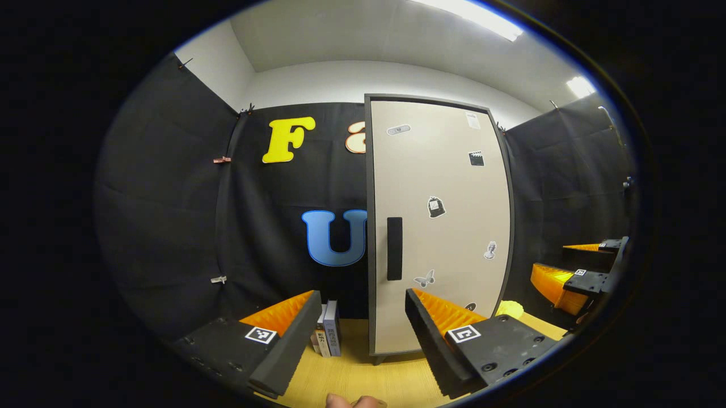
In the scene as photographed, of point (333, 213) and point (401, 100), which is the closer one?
point (401, 100)

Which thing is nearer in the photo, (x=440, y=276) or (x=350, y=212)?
(x=440, y=276)

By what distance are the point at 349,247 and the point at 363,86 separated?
3.854 feet

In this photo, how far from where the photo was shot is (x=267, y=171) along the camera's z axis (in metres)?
0.83

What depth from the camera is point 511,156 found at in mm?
941

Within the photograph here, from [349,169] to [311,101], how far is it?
61.1 cm

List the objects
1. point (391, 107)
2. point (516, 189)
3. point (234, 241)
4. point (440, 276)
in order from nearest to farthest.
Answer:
point (440, 276)
point (391, 107)
point (234, 241)
point (516, 189)

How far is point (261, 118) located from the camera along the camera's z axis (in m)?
0.86

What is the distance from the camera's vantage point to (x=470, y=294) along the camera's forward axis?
0.34 m

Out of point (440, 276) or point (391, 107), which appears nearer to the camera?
point (440, 276)

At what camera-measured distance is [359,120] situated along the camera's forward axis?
93.5 centimetres

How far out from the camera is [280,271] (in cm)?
78.9

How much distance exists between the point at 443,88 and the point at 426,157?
127.7 cm

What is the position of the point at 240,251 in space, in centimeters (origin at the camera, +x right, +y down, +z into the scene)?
(-62.6, 26.5, 76.1)

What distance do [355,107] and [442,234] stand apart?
0.99 meters

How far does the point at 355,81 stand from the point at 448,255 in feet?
4.34

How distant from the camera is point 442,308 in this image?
99 mm

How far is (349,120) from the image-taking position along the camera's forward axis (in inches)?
36.52

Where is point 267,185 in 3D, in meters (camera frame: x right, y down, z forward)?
(-0.477, -0.122, 0.829)

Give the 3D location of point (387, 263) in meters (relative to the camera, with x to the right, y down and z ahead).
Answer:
(0.054, 0.137, 0.361)

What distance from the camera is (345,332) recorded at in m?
0.64

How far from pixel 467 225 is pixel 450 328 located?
0.34m

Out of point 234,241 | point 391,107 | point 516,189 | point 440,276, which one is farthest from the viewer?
point 516,189
